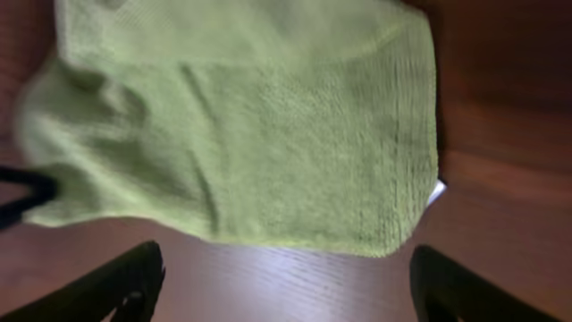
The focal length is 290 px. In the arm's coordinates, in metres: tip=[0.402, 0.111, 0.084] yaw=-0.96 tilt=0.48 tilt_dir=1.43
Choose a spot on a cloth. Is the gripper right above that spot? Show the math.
Cloth: at (227, 119)
Going straight down, the gripper lands at: (336, 200)
Error right in the picture ≈ -0.078 m
Error up in the picture ≈ 0.051 m
Picture right, in the arm's axes = (cos(yaw), sin(yaw)) = (cos(-0.96), sin(-0.96)) = (0.574, -0.819)
Picture up, in the arm's axes = (-sin(yaw), cos(yaw)) = (0.819, 0.574)
Move = error right · picture right + error up · picture up = -0.078 · (0.574, -0.819) + 0.051 · (0.819, 0.574) = (-0.003, 0.093) m
Target = tip + move = (0.402, 0.111) + (-0.003, 0.093) = (0.399, 0.204) m
Distance to move = √((-0.003)² + 0.093²) = 0.093 m
Lined up (within 0.02 m)? 0.093 ≥ 0.02, so no
